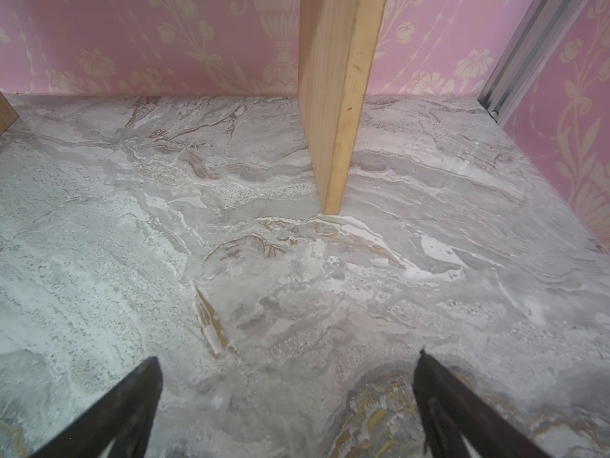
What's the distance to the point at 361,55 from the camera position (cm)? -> About 14.0 centimetres from the camera.
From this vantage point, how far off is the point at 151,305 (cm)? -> The depth is 18.0 centimetres.
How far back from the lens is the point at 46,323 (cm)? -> 16.6 centimetres from the camera.
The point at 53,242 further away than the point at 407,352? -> yes
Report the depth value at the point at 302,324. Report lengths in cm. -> Somewhere near 18.1 centimetres.
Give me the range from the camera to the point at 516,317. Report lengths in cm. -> It's roughly 19.6 centimetres from the lens.
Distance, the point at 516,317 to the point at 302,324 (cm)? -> Close to 15.3 centimetres.
